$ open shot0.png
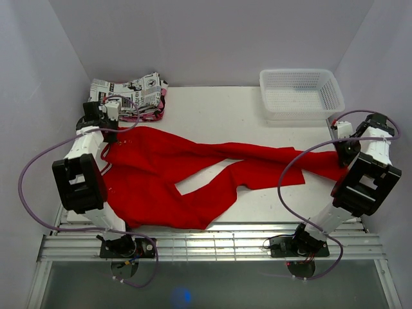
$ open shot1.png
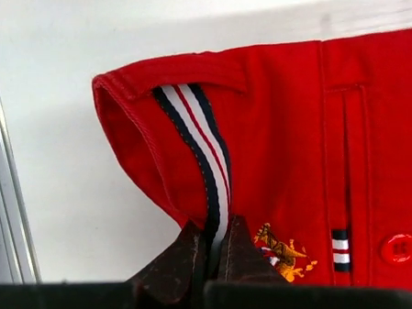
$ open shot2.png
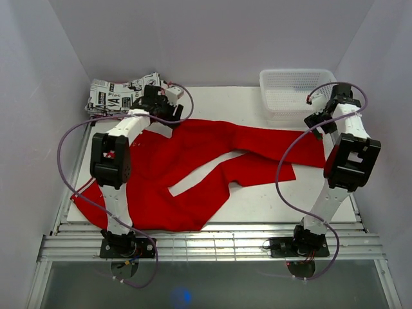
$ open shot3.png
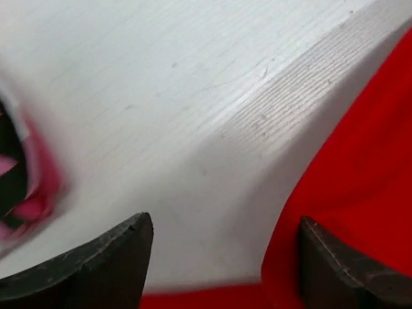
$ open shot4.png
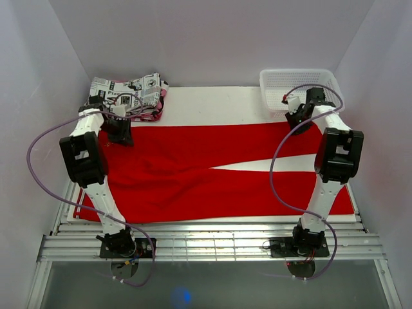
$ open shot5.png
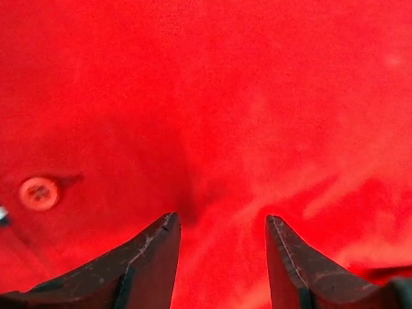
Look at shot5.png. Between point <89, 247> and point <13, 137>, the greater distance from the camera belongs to point <89, 247>.
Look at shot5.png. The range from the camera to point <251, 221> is 0.181 m.
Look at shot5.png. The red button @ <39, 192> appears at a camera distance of 0.154 m.
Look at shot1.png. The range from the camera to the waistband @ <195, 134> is 0.133 m.
